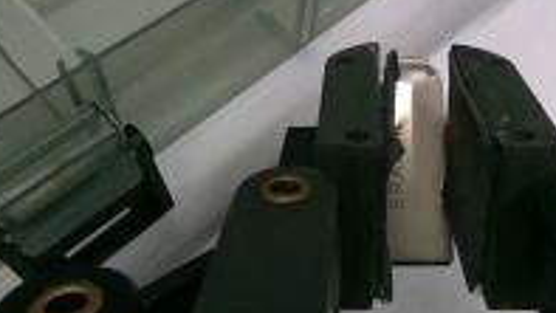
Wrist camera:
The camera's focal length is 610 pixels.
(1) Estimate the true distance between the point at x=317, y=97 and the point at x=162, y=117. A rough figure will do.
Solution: ~37 mm
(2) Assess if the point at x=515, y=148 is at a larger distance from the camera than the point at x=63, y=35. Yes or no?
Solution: no
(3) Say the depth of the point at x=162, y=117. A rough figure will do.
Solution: ~120 mm
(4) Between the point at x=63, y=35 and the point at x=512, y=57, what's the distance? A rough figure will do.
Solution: ~106 mm
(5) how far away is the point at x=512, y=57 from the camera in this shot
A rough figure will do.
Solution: ~146 mm
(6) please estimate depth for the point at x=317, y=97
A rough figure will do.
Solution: ~139 mm
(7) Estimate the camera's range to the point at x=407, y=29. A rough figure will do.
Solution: ~149 mm
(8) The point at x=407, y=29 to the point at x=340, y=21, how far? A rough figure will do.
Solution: ~17 mm
